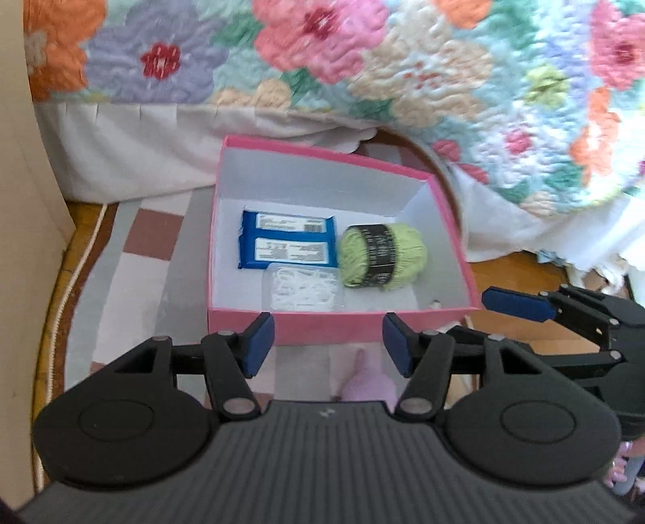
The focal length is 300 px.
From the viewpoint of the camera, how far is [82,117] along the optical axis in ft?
0.74

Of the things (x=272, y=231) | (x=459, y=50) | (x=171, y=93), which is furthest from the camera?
(x=272, y=231)

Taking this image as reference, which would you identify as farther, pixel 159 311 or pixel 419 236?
pixel 419 236

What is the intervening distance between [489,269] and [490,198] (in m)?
0.19

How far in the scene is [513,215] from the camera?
1.333ft

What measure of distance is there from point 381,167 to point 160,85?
286 mm

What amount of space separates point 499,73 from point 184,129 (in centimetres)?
36.9

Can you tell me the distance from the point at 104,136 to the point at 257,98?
193 mm

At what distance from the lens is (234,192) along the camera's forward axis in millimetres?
376

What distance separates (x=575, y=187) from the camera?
0.33 metres

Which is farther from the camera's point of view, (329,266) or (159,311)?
(329,266)

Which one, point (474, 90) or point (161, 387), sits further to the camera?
point (474, 90)

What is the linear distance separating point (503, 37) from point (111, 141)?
444mm

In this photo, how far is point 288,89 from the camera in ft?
1.11

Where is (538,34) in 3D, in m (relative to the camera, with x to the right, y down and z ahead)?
(0.228, -0.230, 0.195)

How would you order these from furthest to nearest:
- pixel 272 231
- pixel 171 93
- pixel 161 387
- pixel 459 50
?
1. pixel 272 231
2. pixel 171 93
3. pixel 459 50
4. pixel 161 387

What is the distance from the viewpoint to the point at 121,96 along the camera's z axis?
0.785 feet

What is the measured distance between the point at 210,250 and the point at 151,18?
0.24m

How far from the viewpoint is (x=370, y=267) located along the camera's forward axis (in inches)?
13.26

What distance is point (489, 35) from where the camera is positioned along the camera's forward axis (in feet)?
0.70

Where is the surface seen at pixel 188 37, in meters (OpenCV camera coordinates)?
(-0.143, -0.225, 0.234)

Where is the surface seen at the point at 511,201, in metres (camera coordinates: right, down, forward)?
(0.283, -0.074, 0.390)

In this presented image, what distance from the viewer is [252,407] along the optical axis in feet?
0.20
